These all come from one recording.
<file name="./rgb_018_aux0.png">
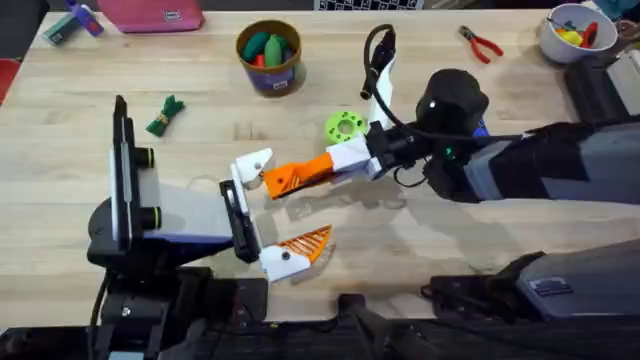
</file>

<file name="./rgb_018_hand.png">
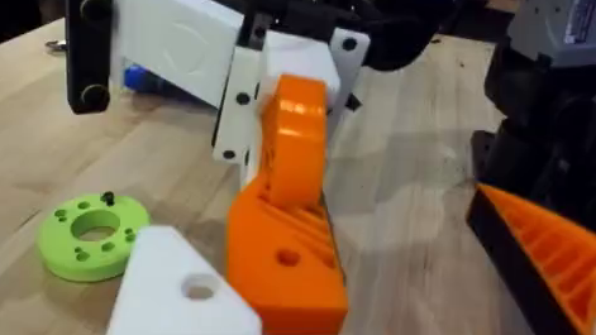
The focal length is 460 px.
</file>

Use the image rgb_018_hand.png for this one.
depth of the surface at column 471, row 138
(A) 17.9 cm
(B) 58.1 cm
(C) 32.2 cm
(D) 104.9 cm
(B) 58.1 cm
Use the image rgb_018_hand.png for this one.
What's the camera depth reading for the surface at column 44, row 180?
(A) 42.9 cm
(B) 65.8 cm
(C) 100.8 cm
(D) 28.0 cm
(A) 42.9 cm
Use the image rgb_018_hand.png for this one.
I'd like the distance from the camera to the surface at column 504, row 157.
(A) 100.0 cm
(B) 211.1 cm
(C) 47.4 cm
(C) 47.4 cm
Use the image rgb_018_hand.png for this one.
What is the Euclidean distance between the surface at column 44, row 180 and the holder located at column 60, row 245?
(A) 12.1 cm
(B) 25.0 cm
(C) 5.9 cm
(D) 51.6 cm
(A) 12.1 cm
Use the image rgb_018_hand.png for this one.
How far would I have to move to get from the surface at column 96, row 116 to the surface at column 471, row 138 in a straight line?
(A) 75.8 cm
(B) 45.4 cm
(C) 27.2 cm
(B) 45.4 cm
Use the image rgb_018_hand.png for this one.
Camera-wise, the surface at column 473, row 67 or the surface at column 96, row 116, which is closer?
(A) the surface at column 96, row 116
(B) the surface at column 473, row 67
(A) the surface at column 96, row 116
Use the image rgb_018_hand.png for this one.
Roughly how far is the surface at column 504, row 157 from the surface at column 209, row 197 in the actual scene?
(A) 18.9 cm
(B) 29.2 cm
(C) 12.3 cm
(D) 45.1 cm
(B) 29.2 cm
